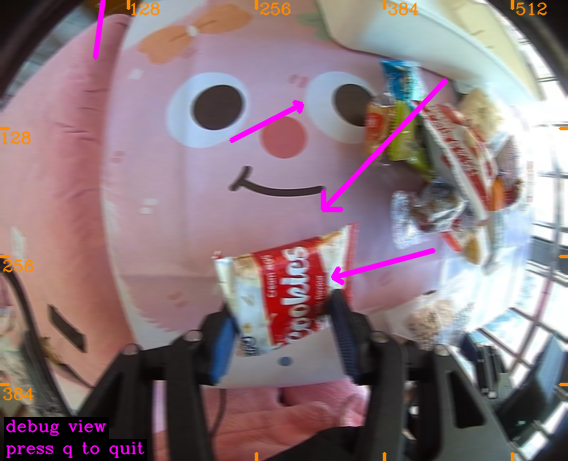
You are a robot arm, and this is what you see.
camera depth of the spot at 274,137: 17.7 cm
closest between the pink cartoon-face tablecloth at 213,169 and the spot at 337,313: The spot at 337,313
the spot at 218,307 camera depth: 20.6 cm
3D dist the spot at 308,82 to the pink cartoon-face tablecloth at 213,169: 12.2 cm
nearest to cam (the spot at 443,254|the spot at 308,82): The spot at 308,82
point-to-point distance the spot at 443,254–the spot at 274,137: 23.6 cm
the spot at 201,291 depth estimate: 20.1 cm
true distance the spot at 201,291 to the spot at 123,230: 10.5 cm
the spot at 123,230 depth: 18.1 cm
